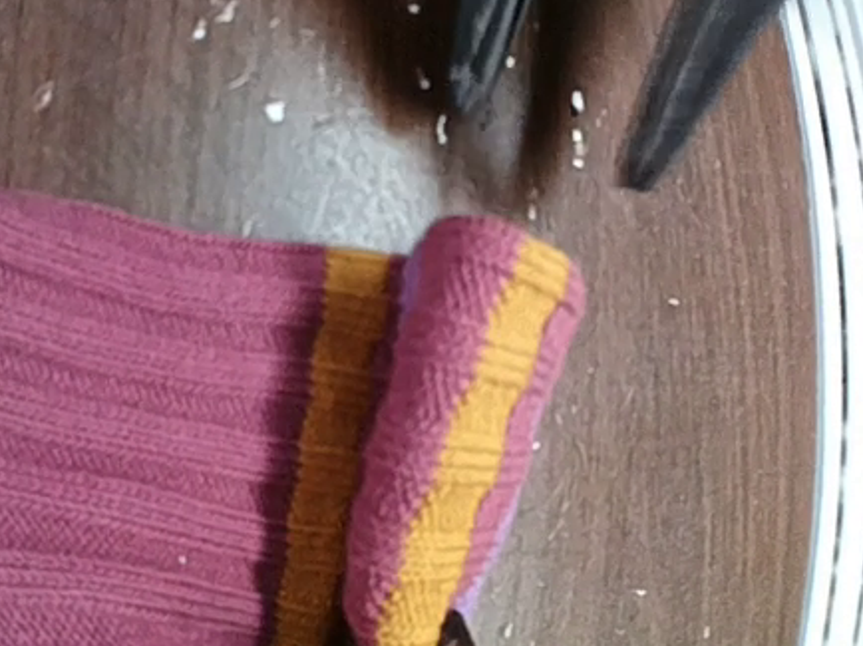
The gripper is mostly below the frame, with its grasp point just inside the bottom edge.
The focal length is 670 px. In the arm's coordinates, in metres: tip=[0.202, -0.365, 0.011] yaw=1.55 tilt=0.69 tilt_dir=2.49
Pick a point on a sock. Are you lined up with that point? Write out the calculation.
Sock: pixel (80, 454)
Going straight down, the gripper lands at: (374, 622)
Offset right in the picture ≈ -0.045 m
Offset up in the picture ≈ 0.030 m
Picture right, in the arm's axes = (cos(yaw), sin(yaw)) = (cos(1.55), sin(1.55)) = (0.021, 1.000)
Picture up, in the arm's axes = (-sin(yaw), cos(yaw)) = (-1.000, 0.021)
Move = offset right * picture right + offset up * picture up = -0.045 * (0.021, 1.000) + 0.030 * (-1.000, 0.021) = (-0.031, -0.044) m
Goal = tip + move = (0.202, -0.365) + (-0.031, -0.044) = (0.171, -0.409) m
Length of the move = sqrt((-0.031)^2 + (-0.044)^2) = 0.054 m
Lined up (within 0.02 m)? 0.054 >= 0.02, so no
